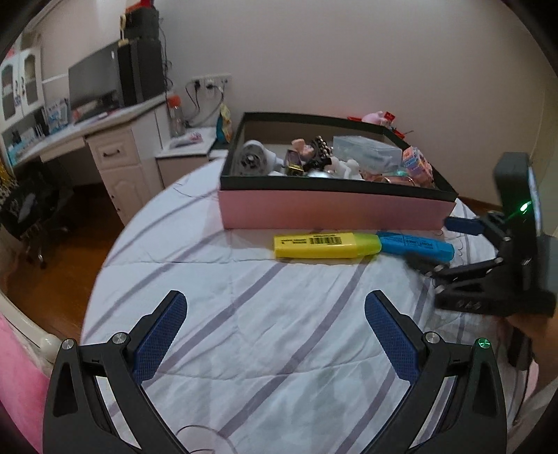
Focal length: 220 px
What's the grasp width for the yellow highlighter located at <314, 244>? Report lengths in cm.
2.3 cm

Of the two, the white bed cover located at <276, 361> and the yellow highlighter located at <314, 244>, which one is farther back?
the yellow highlighter

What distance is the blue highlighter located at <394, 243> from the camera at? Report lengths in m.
0.189 m

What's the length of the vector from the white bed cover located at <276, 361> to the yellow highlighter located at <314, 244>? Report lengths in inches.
4.0 in

